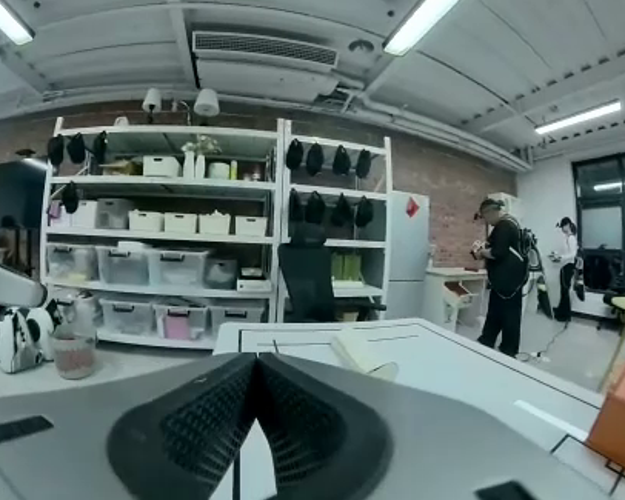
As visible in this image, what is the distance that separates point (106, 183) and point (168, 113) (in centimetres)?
115.5

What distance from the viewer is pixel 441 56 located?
1825 mm

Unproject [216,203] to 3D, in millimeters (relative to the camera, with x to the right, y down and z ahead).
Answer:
(-957, -467, 2152)

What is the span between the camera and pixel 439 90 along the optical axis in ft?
7.881

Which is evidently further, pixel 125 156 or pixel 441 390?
pixel 125 156

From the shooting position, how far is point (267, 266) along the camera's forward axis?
2280 mm

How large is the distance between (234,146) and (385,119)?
1.808m

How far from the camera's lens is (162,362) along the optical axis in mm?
1452

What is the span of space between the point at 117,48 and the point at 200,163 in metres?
1.636

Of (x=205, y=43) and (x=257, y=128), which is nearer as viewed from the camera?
(x=205, y=43)

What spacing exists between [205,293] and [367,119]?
2620 millimetres

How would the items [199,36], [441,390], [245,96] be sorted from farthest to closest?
[245,96]
[199,36]
[441,390]

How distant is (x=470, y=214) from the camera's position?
3.366m

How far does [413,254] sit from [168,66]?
10.522ft

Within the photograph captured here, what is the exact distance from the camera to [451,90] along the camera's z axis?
93.11 inches

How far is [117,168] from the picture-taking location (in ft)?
4.346

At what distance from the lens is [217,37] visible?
1.345 meters

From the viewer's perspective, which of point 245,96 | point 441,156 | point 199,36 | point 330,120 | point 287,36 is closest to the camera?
point 199,36

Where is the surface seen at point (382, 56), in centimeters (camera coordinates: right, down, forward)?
(79.4, -191.1, 191.6)

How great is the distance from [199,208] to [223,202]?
0.259 metres

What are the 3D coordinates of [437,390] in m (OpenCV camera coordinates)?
(0.208, 0.222, 0.335)

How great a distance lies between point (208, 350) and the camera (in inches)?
69.28

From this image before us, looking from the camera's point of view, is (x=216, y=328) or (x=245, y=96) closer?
(x=216, y=328)
